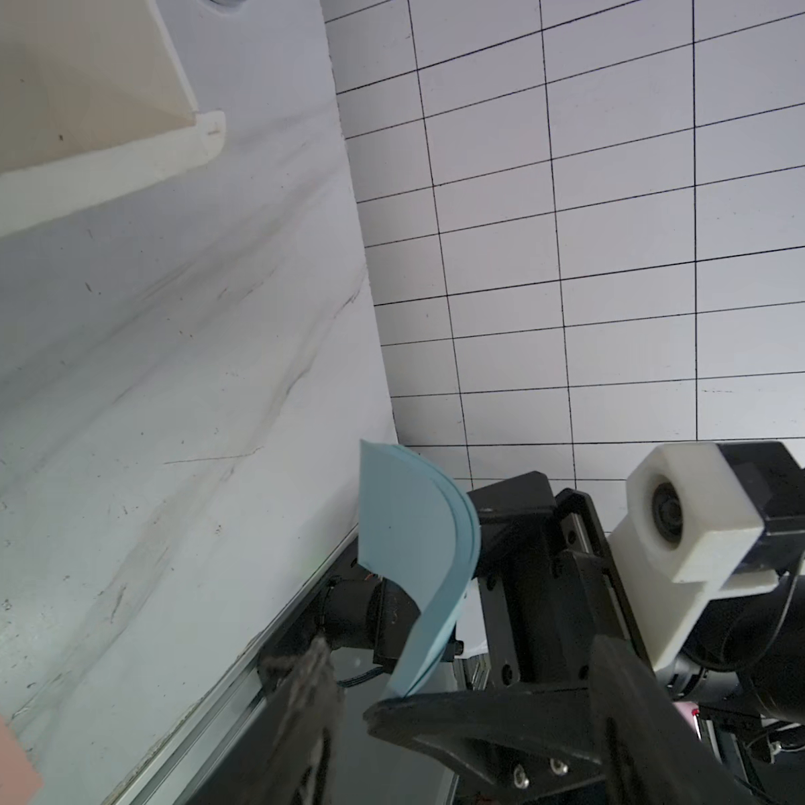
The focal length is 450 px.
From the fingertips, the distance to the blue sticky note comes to 0.07 meters.
